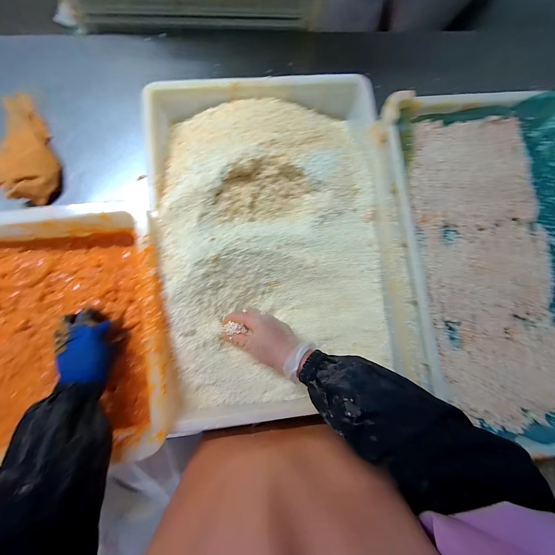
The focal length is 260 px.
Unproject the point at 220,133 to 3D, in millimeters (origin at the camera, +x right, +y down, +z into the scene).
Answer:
(-107, -267, 488)

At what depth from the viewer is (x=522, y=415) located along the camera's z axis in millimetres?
460

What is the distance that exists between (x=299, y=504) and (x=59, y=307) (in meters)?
0.496

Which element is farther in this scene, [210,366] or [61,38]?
[61,38]

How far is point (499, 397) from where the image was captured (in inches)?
17.85

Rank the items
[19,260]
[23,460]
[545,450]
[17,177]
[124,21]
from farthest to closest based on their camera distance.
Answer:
1. [124,21]
2. [17,177]
3. [19,260]
4. [545,450]
5. [23,460]

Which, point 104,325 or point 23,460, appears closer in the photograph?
point 23,460

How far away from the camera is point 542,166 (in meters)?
0.556

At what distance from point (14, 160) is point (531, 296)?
3.588 feet

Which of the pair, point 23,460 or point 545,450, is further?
point 545,450

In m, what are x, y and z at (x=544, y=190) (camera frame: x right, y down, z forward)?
(0.558, -0.183, 0.548)

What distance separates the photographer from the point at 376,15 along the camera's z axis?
6.219ft

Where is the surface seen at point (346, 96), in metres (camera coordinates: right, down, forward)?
(0.142, -0.372, 0.537)

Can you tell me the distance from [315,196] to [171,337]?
36.0 cm

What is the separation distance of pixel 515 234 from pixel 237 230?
1.723 ft

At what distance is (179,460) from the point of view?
22.46 inches

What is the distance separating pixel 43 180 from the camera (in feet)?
1.881

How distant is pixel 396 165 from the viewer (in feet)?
1.473

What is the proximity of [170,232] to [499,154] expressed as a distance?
630 mm

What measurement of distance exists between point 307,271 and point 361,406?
0.278 meters

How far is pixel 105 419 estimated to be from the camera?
36.4 centimetres

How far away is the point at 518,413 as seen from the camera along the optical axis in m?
0.456

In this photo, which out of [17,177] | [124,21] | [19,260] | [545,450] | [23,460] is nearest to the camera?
[23,460]
